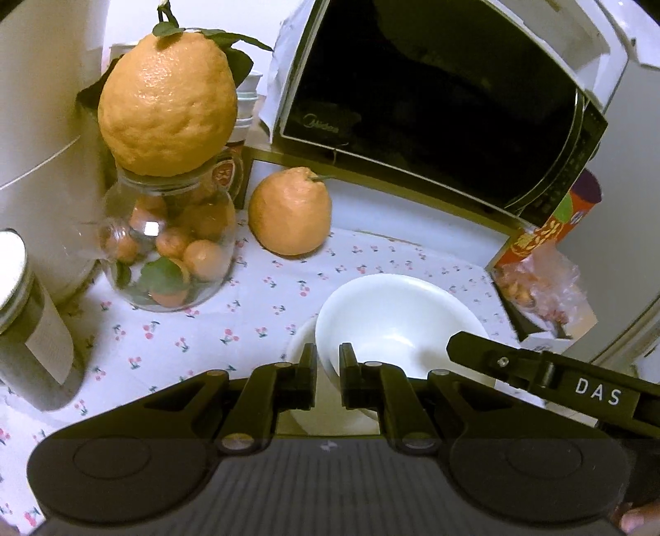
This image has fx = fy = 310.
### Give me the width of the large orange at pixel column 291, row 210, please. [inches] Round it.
About 4 inches

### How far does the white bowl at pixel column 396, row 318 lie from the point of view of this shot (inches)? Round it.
About 9 inches

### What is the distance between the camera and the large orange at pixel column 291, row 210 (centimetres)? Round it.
About 30 centimetres

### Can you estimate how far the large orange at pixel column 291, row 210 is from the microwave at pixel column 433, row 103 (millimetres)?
About 194 millimetres

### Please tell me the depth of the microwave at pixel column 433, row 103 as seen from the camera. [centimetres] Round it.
About 28 centimetres

